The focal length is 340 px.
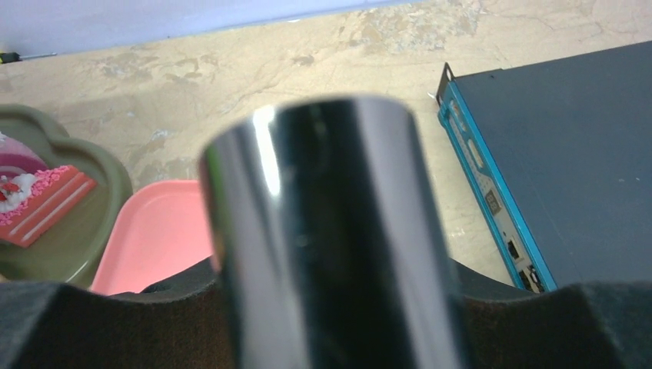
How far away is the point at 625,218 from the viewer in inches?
7.91

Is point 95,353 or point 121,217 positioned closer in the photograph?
point 95,353

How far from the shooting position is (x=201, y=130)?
314mm

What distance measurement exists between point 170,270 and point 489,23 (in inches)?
15.40

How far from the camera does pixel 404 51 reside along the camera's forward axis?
0.343 metres

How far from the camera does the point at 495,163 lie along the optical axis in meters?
0.226

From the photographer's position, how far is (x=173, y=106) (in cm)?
33.1

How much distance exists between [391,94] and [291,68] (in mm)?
109

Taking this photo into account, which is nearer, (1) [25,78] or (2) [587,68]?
(2) [587,68]

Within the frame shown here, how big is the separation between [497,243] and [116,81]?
40.1cm

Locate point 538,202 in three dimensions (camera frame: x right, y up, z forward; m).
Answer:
(0.131, -0.008, 0.210)

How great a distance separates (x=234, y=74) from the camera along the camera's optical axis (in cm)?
34.7

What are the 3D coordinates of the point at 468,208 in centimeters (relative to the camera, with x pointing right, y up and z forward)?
(10.5, -1.4, 25.7)

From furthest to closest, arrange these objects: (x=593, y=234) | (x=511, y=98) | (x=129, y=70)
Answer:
1. (x=129, y=70)
2. (x=511, y=98)
3. (x=593, y=234)

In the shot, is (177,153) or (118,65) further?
(118,65)

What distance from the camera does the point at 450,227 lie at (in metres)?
0.252

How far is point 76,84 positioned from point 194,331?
405 millimetres

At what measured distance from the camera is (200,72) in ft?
1.153

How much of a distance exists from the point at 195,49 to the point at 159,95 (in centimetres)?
7.2

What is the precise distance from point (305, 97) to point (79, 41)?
0.309 m

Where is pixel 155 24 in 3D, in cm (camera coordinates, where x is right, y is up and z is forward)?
(-21.4, 20.0, 40.1)

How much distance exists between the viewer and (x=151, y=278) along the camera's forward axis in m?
0.250

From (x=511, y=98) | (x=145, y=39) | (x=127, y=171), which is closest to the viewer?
(x=511, y=98)
